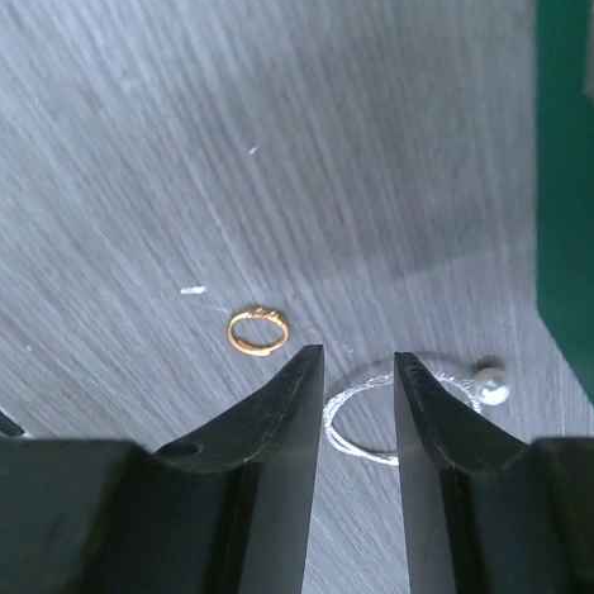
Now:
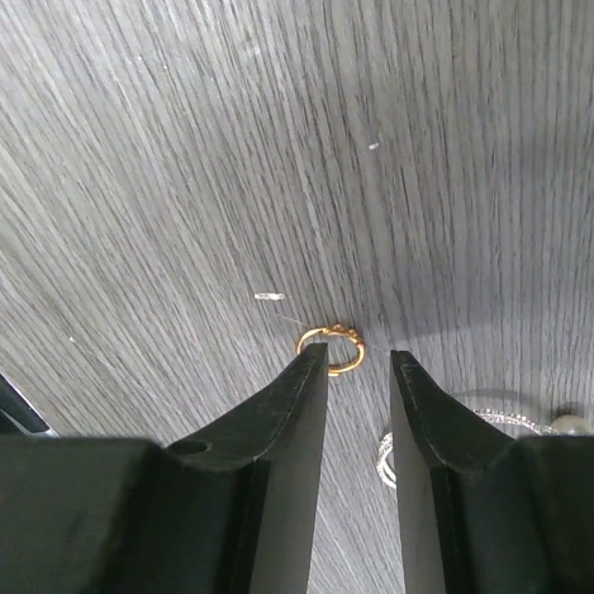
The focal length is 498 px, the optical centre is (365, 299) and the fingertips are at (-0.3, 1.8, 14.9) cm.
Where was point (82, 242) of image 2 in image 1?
[21, 261]
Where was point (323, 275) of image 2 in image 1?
[237, 266]
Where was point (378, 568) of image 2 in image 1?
[353, 531]
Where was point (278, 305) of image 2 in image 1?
[203, 297]
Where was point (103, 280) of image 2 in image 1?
[45, 292]
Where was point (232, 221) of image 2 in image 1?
[146, 228]
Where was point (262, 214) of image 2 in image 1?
[171, 219]
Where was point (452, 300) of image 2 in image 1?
[356, 276]
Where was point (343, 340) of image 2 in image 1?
[267, 322]
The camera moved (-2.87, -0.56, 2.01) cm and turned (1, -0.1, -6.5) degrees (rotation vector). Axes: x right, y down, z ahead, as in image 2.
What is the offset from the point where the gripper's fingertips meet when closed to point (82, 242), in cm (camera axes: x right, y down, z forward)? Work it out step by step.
Same point in image 1: (21, 261)
Lens distortion: small
Corrected for the turn = (21, 261) rotated by (-1, 0.1, 6.5) degrees = (29, 231)
Shift in x = 29 - 82 = -53 px
Pixels from centre = 29 - 365 = -336 px
Depth = (focal length · move right - pixels from centre · move ahead) / shift = (498 · (-2.87) - (-336) · 2.01) / (-53) = (-1429.26 - (-675.36)) / (-53) = -753.9 / (-53) = 14.2 cm
Right of the camera = (x - centre x) · depth / focal length = (82 - 365) · 14.2 / 498 = -8.1 cm
Down from the camera = (y - centre y) · depth / focal length = (242 - 299) · 14.2 / 498 = -1.6 cm
From the fingertips = (right, down, depth) - fingertips = (-8.1, -1.6, 14.2) - (-0.3, 1.8, 14.9) = (-7.8, -3.4, -0.7) cm
Is that point where the fingertips would close? no
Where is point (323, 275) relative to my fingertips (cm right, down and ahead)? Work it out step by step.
Same point in image 1: (237, 266)
Lens distortion: small
Corrected for the turn = (237, 266) rotated by (-1, 0.1, 6.5) degrees = (242, 261)
Shift in x = 242 - 323 = -81 px
Pixels from centre = 242 - 365 = -123 px
Depth = (focal length · move right - pixels from centre · move ahead) / shift = (498 · (-2.87) - (-123) · 2.01) / (-81) = (-1429.26 - (-247.23)) / (-81) = -1182.03 / (-81) = 14.6 cm
Right of the camera = (x - centre x) · depth / focal length = (323 - 365) · 14.6 / 498 = -1.2 cm
Down from the camera = (y - centre y) · depth / focal length = (275 - 299) · 14.6 / 498 = -0.7 cm
From the fingertips = (right, down, depth) - fingertips = (-1.2, -0.7, 14.6) - (-0.3, 1.8, 14.9) = (-0.9, -2.5, -0.3) cm
Is that point where the fingertips would close? no
